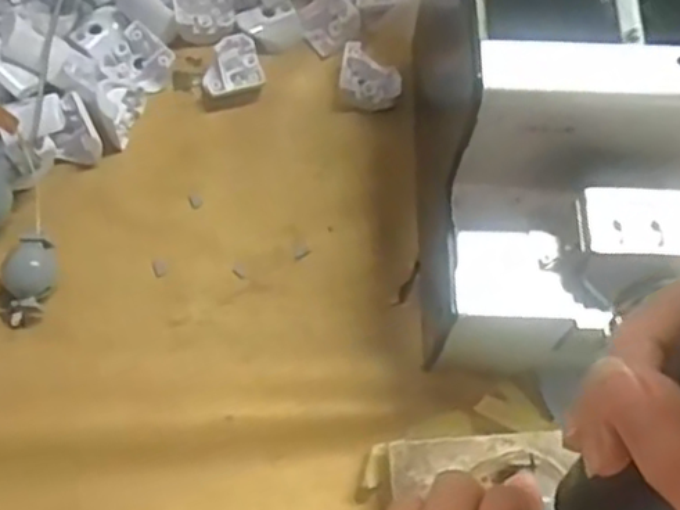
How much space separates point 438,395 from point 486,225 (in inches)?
3.50

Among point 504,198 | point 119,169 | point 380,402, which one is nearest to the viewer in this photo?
point 504,198

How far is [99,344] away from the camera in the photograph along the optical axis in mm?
398

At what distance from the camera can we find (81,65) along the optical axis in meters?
0.447

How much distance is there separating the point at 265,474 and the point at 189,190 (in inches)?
5.84

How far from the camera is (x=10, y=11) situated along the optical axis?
0.440 meters

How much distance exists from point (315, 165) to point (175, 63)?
101mm

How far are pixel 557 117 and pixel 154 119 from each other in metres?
0.231

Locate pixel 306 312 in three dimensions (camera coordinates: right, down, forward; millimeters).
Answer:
(-16, 27, 410)

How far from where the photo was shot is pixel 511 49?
0.299 metres

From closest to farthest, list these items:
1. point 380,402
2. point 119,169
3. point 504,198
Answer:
point 504,198
point 380,402
point 119,169

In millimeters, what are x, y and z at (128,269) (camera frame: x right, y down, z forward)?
(-102, 7, 413)

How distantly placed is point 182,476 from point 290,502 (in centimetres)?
4.8

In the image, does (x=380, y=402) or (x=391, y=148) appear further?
(x=391, y=148)

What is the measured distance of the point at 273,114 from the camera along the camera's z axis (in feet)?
1.507

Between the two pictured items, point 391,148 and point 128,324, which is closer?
point 128,324

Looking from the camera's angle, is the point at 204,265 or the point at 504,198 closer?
the point at 504,198

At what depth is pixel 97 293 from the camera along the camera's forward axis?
408 mm

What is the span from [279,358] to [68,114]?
16.6 centimetres

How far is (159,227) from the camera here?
0.425m

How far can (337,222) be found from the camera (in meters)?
0.431

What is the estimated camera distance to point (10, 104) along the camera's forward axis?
429mm

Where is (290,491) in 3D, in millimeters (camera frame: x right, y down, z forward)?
(-22, 102, 372)
